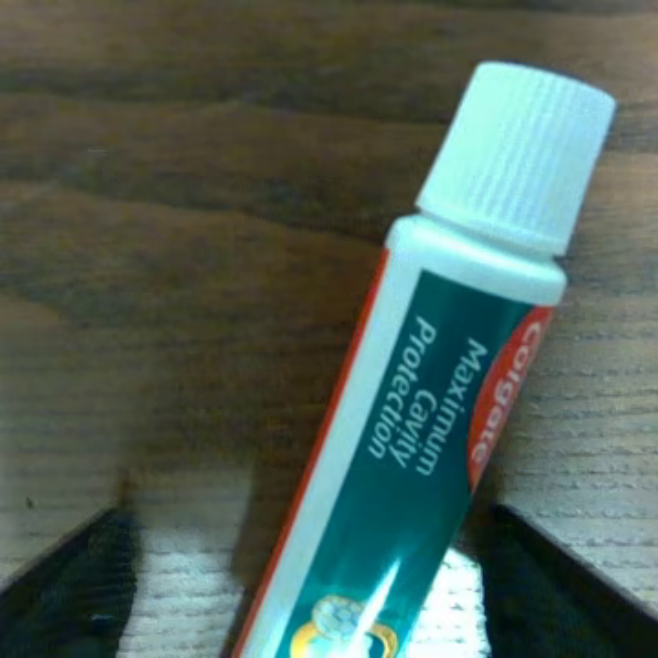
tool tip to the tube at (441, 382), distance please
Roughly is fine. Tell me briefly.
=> Distance from the fingertips to the tube at (441, 382): 41 mm.
